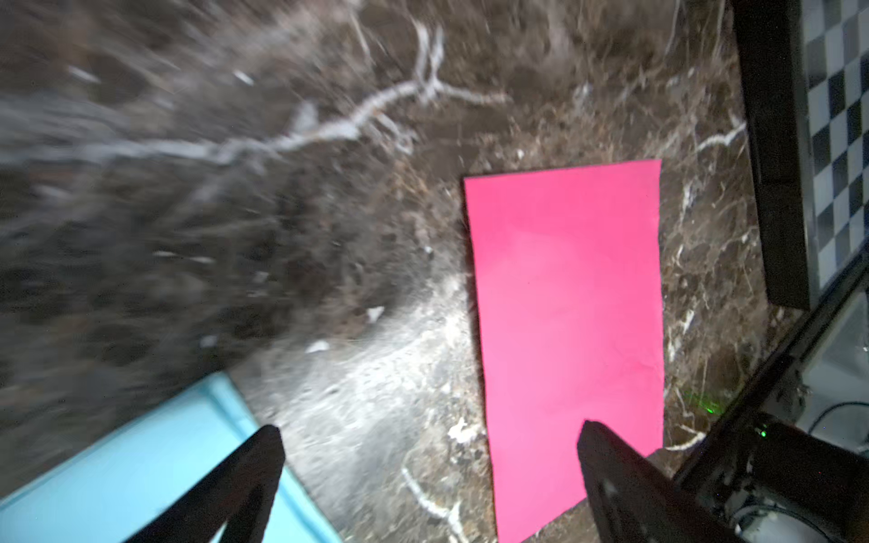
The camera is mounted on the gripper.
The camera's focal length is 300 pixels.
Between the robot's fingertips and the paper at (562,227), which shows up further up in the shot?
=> the paper at (562,227)
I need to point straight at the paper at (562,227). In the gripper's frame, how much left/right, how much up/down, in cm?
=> right by 8.3 centimeters / up by 2.3 centimeters
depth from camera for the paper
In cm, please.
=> approx. 18.4 centimeters
